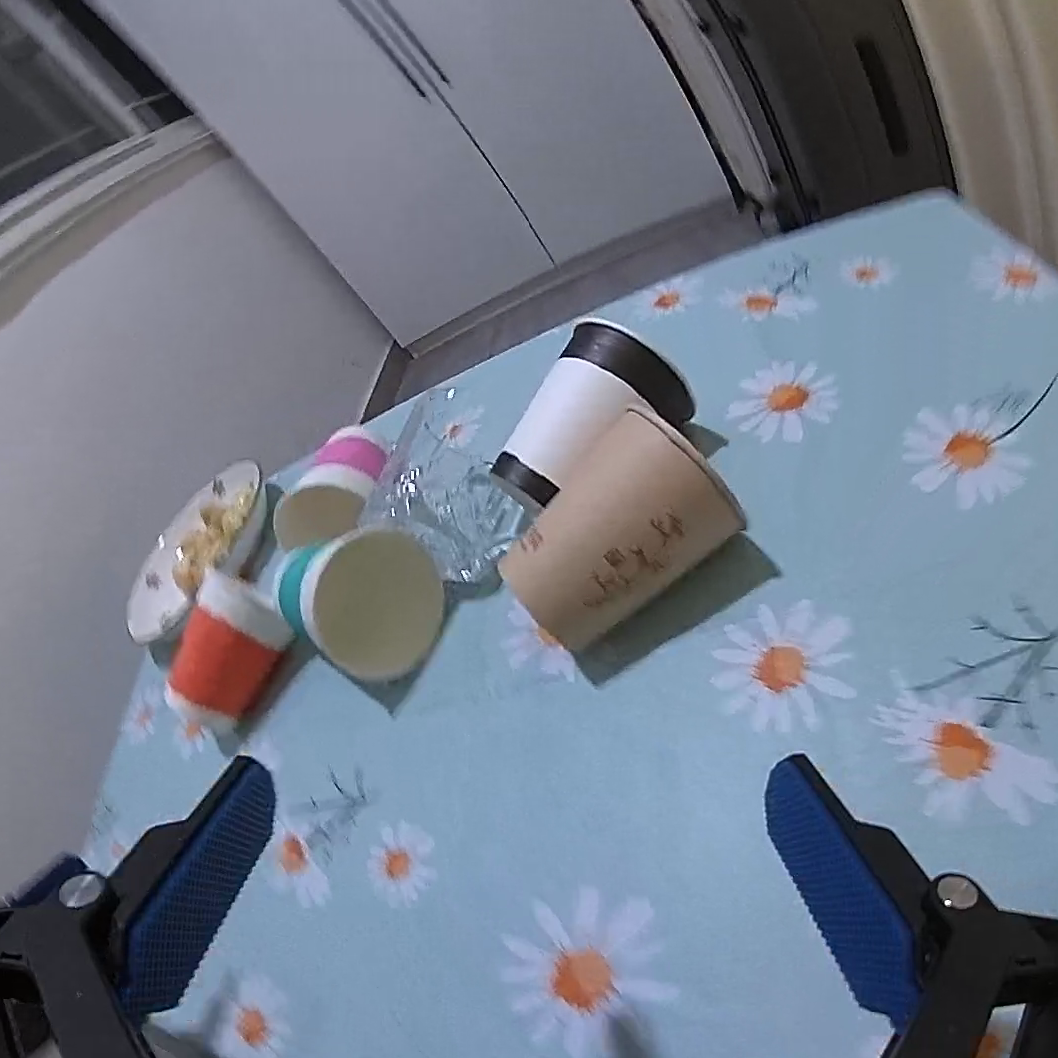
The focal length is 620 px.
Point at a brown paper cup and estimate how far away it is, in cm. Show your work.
Pixel: (641, 513)
Edge pixels: (518, 600), (703, 455)
Apparent size = √((703 − 518)² + (600 − 455)²) = 235 px
Real size ≈ 8.9 cm
Distance from the camera = focal length × real size ÷ apparent size = 620 × 8.9 ÷ 235 = 23.5 cm
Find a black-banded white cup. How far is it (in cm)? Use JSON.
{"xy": [608, 373], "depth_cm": 26.5}
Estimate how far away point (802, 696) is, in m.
0.20
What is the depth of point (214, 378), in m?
1.03
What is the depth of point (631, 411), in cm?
23.4
